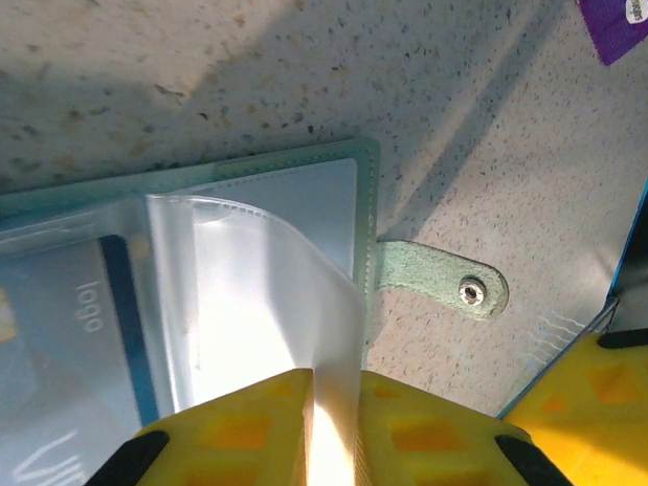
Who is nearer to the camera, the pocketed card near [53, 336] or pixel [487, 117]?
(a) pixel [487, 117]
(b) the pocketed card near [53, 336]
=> (b)
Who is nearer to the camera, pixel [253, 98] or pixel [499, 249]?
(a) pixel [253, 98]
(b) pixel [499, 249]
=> (a)
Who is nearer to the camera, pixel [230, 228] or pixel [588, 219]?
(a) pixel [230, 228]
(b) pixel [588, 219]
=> (a)
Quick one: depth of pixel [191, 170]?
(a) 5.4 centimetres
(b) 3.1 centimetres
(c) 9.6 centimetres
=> (c)
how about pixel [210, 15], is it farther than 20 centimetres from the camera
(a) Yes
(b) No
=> (b)
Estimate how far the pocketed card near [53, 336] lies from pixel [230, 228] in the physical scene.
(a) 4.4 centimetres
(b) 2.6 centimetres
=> (a)
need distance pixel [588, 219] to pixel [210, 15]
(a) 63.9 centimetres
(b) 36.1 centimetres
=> (b)
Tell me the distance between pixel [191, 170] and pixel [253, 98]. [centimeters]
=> 2.5 centimetres.
